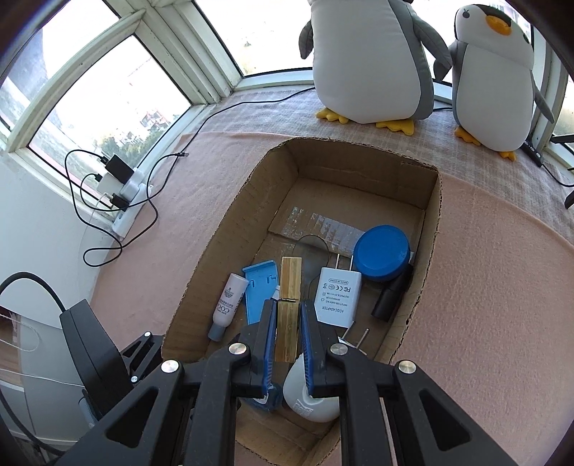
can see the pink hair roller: no
viewer distance to the spot at pixel (255, 267): 225 mm
depth at the open cardboard box at (432, 229): 135 mm
pixel of the blue lid: (382, 256)
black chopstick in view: no
distance from camera to the white adapter at (335, 290): 174 mm
camera depth of the spot at pixel (344, 137): 273 mm
